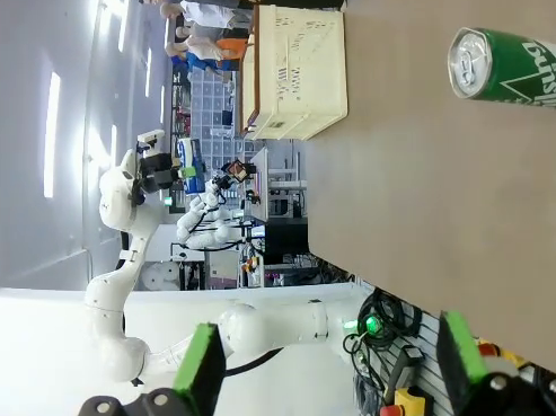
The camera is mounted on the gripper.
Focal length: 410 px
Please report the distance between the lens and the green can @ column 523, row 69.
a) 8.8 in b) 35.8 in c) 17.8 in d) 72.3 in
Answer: a
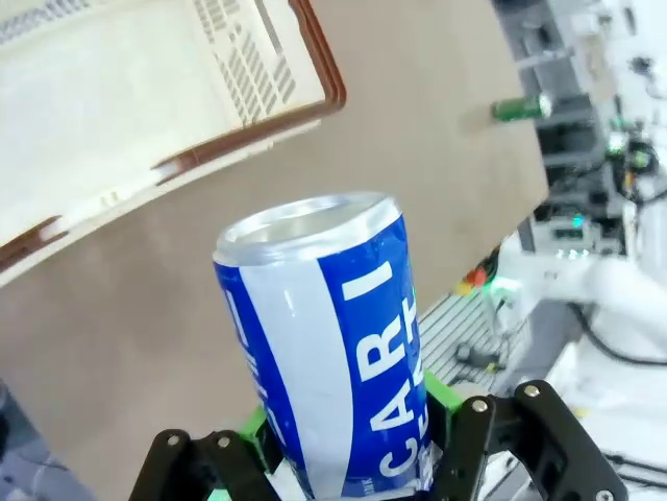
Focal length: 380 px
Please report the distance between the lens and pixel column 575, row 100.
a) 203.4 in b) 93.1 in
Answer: b
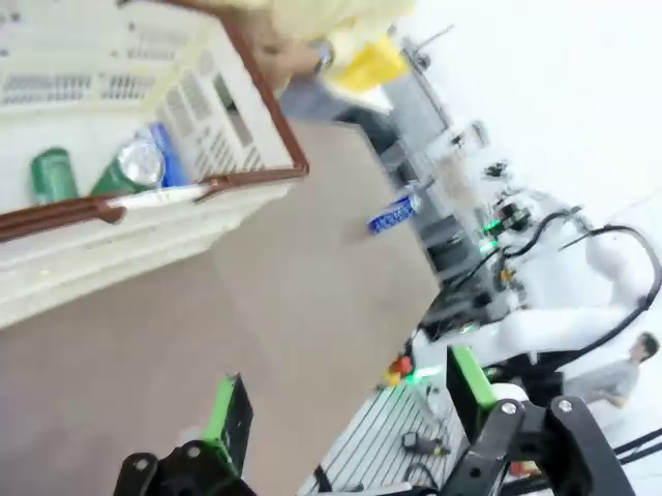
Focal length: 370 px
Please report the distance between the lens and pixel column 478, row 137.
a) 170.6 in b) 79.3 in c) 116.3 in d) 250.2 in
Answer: c
